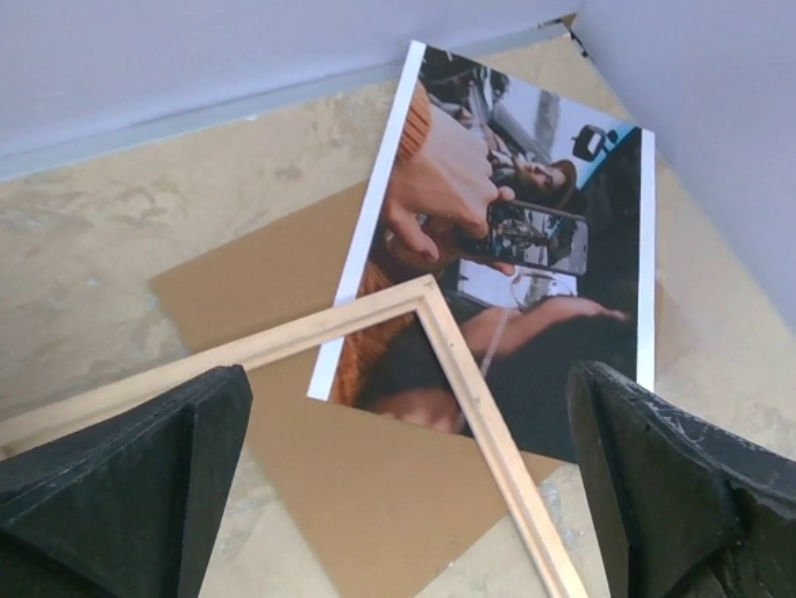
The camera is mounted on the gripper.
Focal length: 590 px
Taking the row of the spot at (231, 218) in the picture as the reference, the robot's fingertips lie below it.
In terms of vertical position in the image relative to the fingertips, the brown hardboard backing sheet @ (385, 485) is further down.
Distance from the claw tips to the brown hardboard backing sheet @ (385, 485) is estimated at 32 centimeters.
